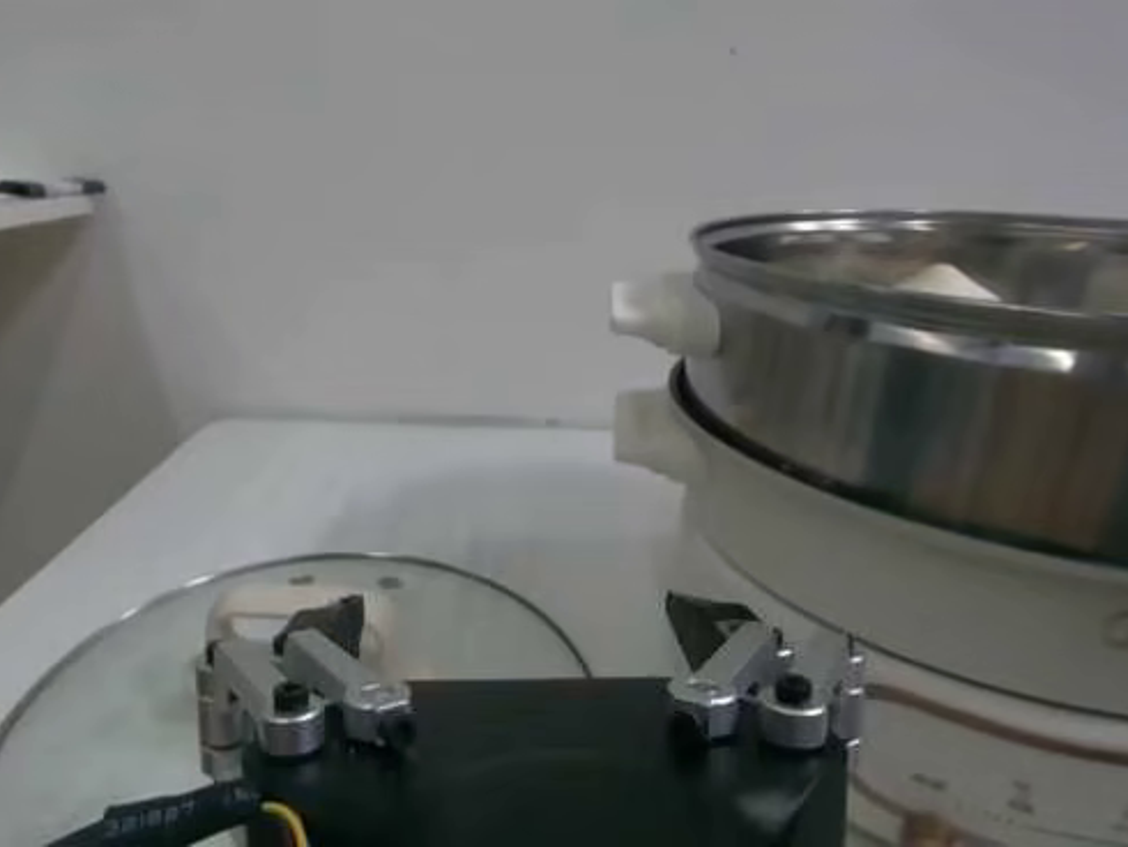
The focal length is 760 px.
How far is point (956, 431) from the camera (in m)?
0.229
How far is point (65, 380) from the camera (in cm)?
74.8
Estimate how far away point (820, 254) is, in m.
0.433
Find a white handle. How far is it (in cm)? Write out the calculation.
Location: (664, 314)
Opposite edges: (611, 315), (717, 315)
Apparent size = 717 - 611 = 106 px
True size ≈ 4.3 cm
Depth = focal length × true size / apparent size = 760 × 4.3 / 106 = 30.8 cm
